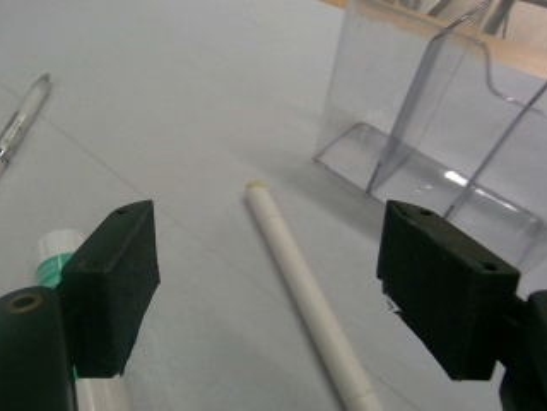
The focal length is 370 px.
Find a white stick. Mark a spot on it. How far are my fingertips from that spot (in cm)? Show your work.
Where the fingertips would meet: at (264, 233), depth ≈ 11.2 cm
White stick: at (349, 379), depth ≈ 14.6 cm
Forward = object depth - fingertip depth = 14.6 - 11.2 = 3.4 cm
Right of the fingertips ≈ 3.6 cm
Down from the fingertips ≈ 6.0 cm
Straight-line distance = √(forward² + right² + down²) = √(3.4² + 3.6² + 6.0²) = 7.8 cm
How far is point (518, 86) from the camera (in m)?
0.294
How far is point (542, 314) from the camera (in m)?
0.061
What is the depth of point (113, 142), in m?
0.250
